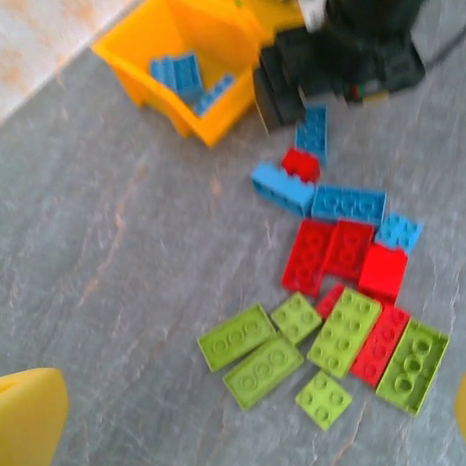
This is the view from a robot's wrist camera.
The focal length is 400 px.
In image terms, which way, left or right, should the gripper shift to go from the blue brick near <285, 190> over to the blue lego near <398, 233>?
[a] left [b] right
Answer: b
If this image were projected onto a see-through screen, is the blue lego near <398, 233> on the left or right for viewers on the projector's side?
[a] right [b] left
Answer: a
